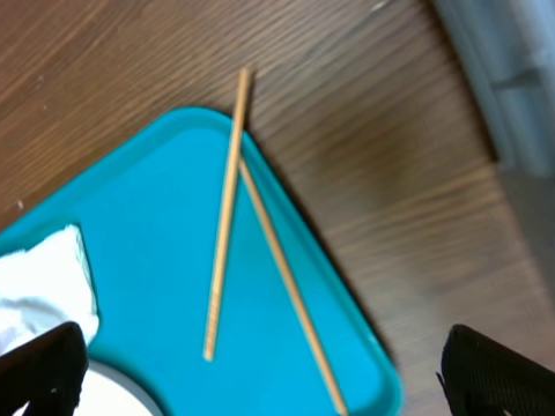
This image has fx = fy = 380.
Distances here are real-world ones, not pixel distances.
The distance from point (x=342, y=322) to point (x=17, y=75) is 32.1cm.
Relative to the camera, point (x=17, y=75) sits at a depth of 28.2cm.
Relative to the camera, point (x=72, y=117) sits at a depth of 28.5cm.
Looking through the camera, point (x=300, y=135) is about 26.3cm away.
